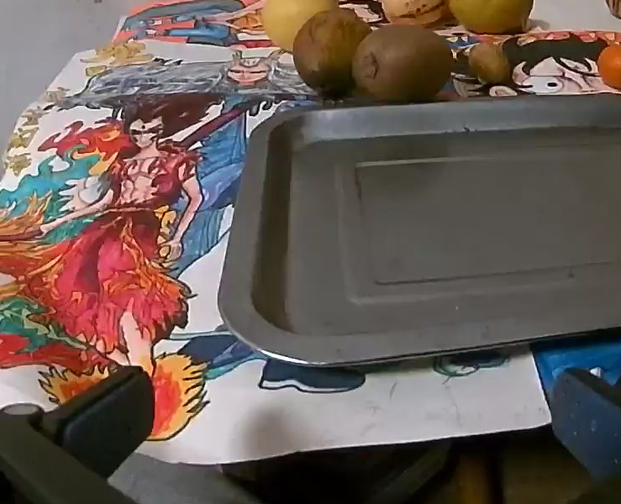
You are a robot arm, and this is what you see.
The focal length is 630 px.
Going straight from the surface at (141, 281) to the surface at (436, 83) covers 21 centimetres.
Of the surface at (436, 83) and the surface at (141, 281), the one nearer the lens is the surface at (141, 281).
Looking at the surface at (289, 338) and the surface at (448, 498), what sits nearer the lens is the surface at (448, 498).
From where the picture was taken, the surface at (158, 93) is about 40 centimetres away.
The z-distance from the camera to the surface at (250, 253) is 24 centimetres.
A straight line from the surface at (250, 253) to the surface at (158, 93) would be 21 centimetres long.
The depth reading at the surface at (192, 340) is 23 centimetres.
